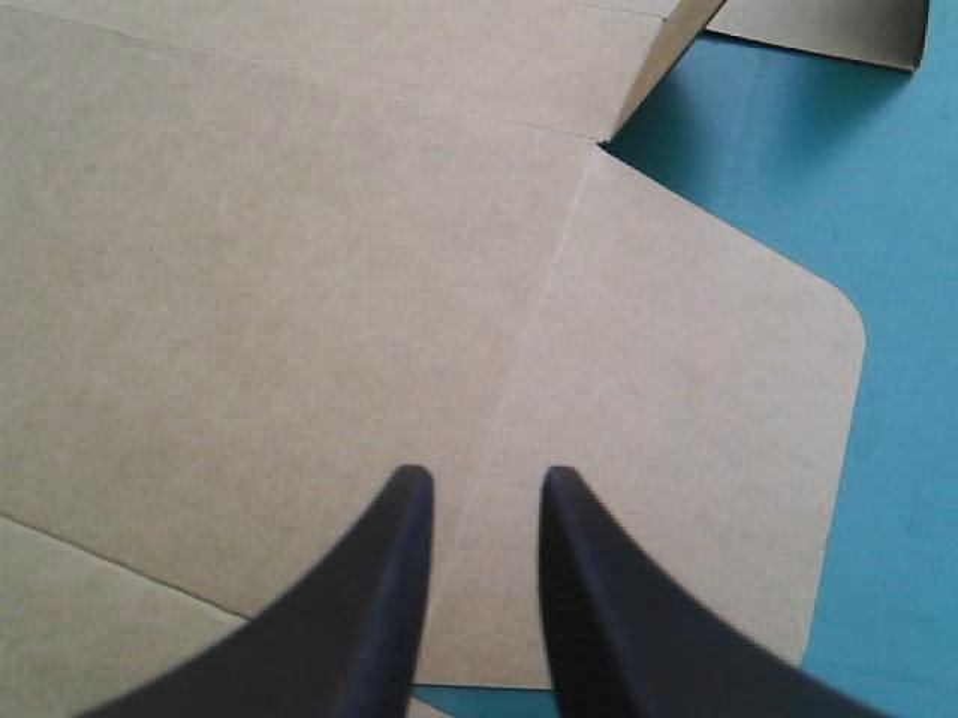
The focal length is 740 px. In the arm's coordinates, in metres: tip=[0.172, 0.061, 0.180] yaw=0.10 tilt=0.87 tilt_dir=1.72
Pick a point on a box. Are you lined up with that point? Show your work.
Box: at (300, 269)
Where the gripper would land if lowered straight down: (500, 609)
Offset right in the image: about -0.072 m
Offset up in the image: about 0.115 m
Image right, in the arm's axes = (cos(yaw), sin(yaw)) = (cos(0.10), sin(0.10)) = (0.995, 0.100)
Image up, in the arm's axes = (-sin(yaw), cos(yaw)) = (-0.100, 0.995)
Move = offset right * image right + offset up * image up = -0.072 * (0.995, 0.100) + 0.115 * (-0.100, 0.995) = (-0.083, 0.107) m
Goal = tip + move = (0.172, 0.061) + (-0.083, 0.107) = (0.089, 0.168) m
Distance to move = sqrt((-0.083)^2 + 0.107^2) = 0.135 m
Lined up (within 0.02 m)? 0.135 >= 0.02, so no
